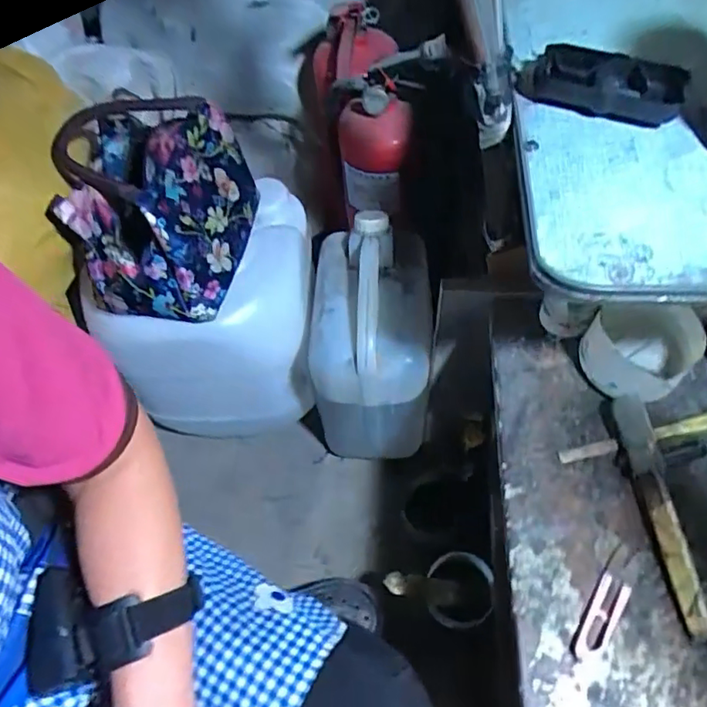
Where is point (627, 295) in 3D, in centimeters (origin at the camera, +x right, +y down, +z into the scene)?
(17.4, -3.7, 38.0)

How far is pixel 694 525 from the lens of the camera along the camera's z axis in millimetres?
486

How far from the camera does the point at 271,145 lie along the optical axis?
3.381 ft

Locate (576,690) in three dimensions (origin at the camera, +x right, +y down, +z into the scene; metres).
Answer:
(0.160, 0.243, 0.430)

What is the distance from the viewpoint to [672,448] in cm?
51.1

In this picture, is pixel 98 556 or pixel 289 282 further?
pixel 289 282

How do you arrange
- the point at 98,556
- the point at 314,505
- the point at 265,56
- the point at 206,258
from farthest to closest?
1. the point at 265,56
2. the point at 314,505
3. the point at 206,258
4. the point at 98,556

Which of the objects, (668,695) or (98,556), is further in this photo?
(668,695)

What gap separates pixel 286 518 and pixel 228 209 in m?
0.456

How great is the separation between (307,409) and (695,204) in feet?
2.032

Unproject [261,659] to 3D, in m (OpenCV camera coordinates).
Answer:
(-0.064, 0.212, 0.412)

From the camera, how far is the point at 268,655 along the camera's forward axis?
416mm

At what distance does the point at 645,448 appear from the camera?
0.498m

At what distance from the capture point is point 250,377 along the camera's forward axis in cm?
77.5

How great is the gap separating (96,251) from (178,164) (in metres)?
0.126

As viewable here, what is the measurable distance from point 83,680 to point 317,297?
1.556 ft

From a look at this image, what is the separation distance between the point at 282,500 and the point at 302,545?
73 mm

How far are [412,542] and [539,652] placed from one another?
39.3cm

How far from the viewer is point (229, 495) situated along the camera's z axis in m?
0.894

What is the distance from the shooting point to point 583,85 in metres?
0.455

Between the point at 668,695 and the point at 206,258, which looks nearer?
the point at 668,695

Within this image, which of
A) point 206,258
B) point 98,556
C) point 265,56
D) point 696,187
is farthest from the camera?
point 265,56

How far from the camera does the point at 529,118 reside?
1.526 ft
